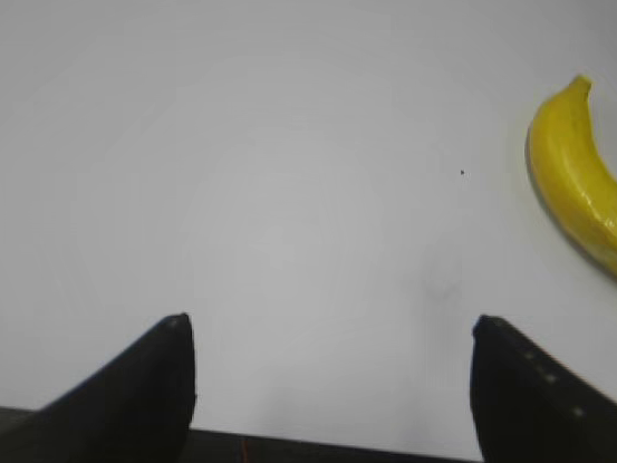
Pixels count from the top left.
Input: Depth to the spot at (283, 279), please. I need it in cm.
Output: approx. 32.8 centimetres
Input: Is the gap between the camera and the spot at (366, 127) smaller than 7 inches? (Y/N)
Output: N
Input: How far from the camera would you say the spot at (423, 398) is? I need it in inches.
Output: approx. 12.0 inches
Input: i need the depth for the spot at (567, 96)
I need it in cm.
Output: approx. 33.4 centimetres
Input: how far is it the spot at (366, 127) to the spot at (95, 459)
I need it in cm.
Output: approx. 30.7 centimetres
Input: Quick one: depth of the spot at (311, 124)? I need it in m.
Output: approx. 0.361 metres
